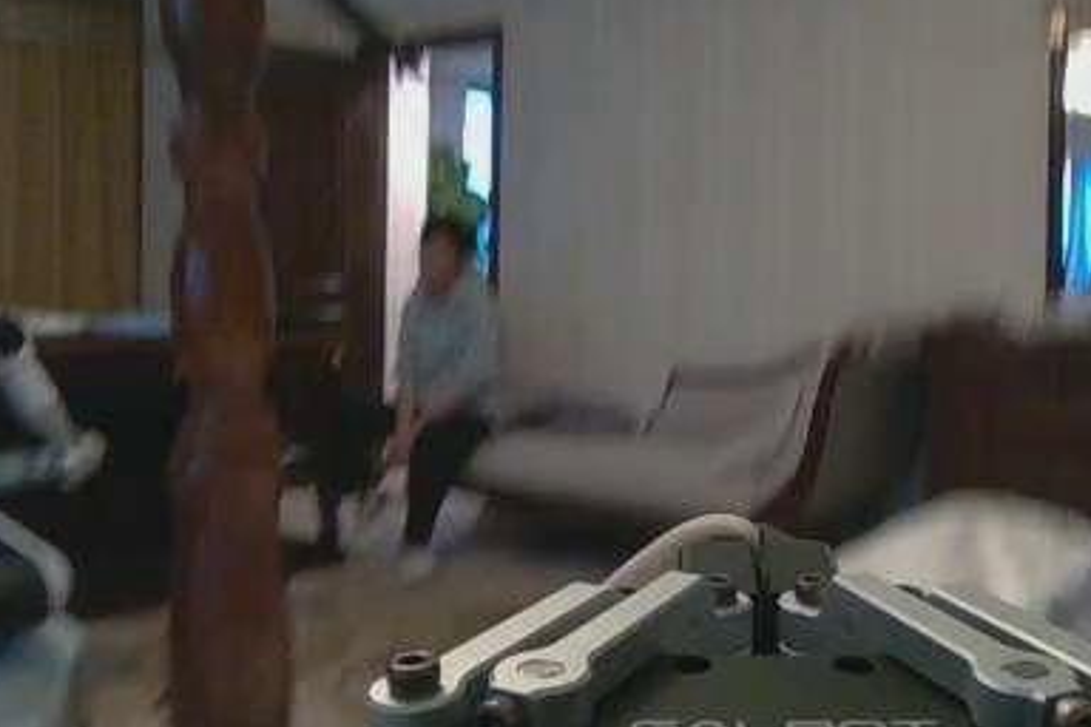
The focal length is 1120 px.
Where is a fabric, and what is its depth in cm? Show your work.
Pixel: (450, 359)
Opposite edges: (444, 403), (455, 284)
Apparent size = √((455 - 444)² + (403 - 284)²) = 120 px
Actual size ≈ 42.6 cm
Depth = focal length · actual size / apparent size = 1120 · 42.6 / 120 = 397.6 cm
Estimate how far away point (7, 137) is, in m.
4.509
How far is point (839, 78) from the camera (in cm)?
393.9
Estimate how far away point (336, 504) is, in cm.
381.8
